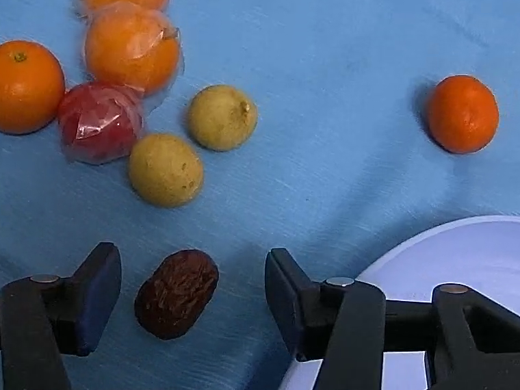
Q1. For the shortest reach from an image edge to the red fruit located at (100, 119), should the arm enter from the right or left edge?
A1. Left.

Q2. Assuming the lens faces south, is the orange located at (20, 79) west or east of the red fruit located at (100, 119)?
A2. East.

Q3. If the camera pans left, will the orange located at (20, 79) drift toward the middle of the frame?
A3. Yes.

